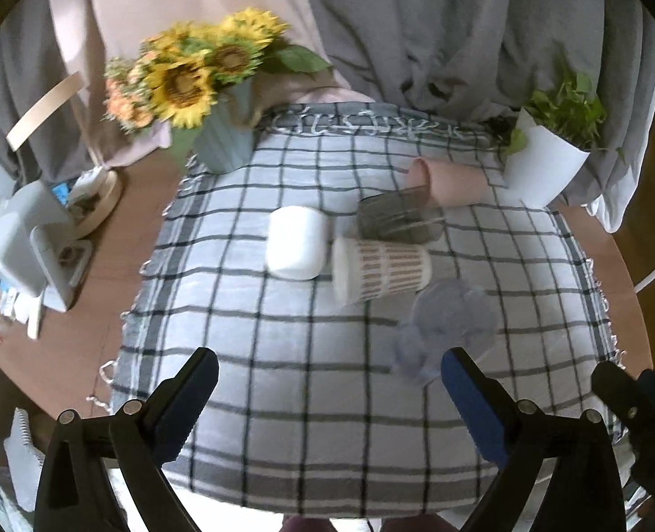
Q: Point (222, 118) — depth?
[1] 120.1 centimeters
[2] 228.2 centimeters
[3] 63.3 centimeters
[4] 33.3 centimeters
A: [4] 33.3 centimeters
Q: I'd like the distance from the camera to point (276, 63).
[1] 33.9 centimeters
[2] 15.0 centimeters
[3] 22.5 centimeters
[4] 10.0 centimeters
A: [1] 33.9 centimeters
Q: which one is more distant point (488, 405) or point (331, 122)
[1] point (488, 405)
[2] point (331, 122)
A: [2] point (331, 122)
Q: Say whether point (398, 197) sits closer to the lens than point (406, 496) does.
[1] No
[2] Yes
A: [1] No
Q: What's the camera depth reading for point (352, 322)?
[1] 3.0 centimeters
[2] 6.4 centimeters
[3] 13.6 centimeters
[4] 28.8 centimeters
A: [4] 28.8 centimeters
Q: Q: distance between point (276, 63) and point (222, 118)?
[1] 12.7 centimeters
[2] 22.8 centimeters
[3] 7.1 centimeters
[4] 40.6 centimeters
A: [1] 12.7 centimeters
